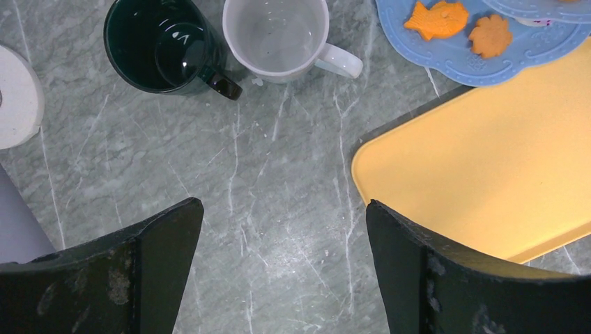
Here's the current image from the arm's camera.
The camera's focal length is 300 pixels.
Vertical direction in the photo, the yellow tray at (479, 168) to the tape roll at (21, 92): up.
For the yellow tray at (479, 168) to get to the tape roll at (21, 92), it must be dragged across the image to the left.
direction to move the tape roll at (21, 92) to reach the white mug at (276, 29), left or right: right
